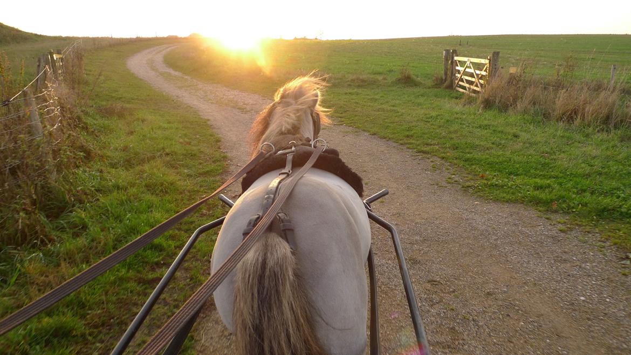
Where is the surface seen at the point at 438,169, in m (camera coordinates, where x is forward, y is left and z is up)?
(5.89, -2.16, 0.15)

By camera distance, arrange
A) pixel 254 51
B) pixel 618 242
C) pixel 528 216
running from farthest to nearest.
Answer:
pixel 254 51 → pixel 528 216 → pixel 618 242

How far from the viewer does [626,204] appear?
14.1ft

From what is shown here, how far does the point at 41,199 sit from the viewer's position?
3.66m

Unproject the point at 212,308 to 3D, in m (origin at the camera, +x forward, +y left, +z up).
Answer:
(2.78, 0.85, -1.09)

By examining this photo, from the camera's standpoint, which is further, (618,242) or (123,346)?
(618,242)

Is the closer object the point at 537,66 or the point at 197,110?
the point at 197,110

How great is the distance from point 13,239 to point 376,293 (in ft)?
11.2

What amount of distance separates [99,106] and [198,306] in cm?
1132

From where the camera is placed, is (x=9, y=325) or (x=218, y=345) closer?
(x=9, y=325)

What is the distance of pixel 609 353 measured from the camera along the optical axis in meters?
2.40

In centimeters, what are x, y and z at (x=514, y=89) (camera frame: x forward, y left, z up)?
(951, -564, 250)

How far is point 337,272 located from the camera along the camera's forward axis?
138 cm

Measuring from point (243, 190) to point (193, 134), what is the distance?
6.68 meters

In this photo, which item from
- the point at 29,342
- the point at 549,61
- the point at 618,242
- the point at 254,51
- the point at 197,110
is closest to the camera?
the point at 29,342

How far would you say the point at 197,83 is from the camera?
1680 centimetres

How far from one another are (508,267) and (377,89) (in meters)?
11.7

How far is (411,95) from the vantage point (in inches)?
496

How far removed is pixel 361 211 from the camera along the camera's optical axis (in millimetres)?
1981

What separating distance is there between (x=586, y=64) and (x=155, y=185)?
27208 millimetres

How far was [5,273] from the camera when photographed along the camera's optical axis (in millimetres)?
2881

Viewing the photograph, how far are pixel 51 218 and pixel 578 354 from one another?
499 centimetres

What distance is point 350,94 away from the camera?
13.1 meters
